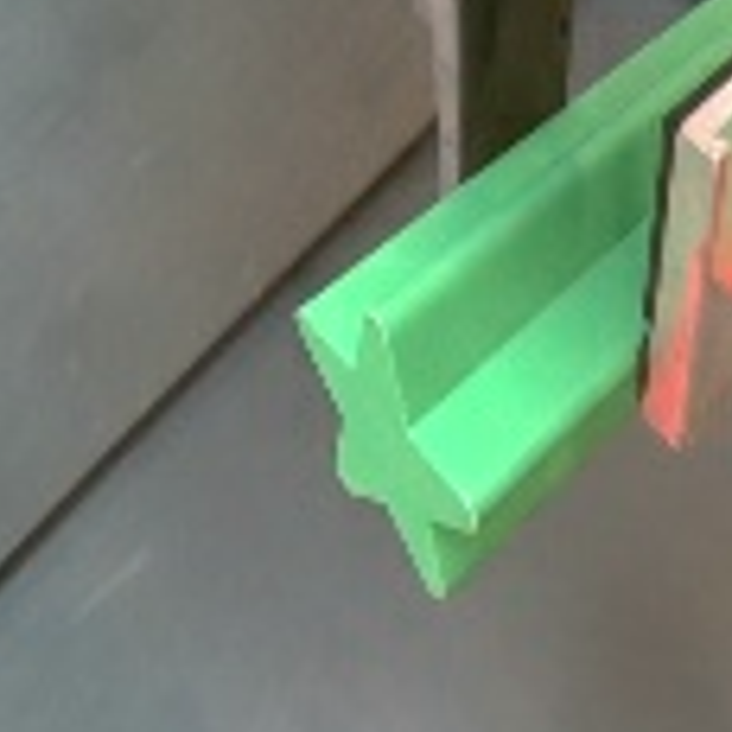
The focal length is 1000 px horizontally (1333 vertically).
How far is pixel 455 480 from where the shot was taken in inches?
4.98

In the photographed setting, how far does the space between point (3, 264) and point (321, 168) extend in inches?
4.18

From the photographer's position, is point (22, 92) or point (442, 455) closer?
point (442, 455)

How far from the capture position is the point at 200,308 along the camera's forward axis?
35.4 cm

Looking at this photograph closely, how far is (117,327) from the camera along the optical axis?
1.134 feet

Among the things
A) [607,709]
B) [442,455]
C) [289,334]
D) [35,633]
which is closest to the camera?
[442,455]

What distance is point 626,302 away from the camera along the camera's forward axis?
138 millimetres

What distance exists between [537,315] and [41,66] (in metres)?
0.240

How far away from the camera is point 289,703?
30.5 centimetres

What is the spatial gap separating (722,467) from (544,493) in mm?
193

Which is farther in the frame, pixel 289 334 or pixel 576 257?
pixel 289 334

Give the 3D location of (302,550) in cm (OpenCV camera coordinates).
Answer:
(-2.0, 4.5, 32.6)

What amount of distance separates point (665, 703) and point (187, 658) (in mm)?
147

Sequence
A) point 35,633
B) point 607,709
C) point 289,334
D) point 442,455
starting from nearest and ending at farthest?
point 442,455, point 607,709, point 35,633, point 289,334

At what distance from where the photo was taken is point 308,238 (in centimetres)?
36.6

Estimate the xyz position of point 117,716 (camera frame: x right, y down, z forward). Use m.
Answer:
(-0.075, 0.081, 0.315)

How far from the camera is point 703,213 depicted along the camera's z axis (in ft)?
0.366

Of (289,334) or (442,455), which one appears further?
(289,334)

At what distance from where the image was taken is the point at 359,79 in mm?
370

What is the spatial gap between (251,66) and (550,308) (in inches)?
9.32

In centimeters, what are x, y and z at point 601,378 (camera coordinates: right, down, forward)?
(3.2, 0.1, 13.3)

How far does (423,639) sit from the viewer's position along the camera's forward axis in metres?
0.304

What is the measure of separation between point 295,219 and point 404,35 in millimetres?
66
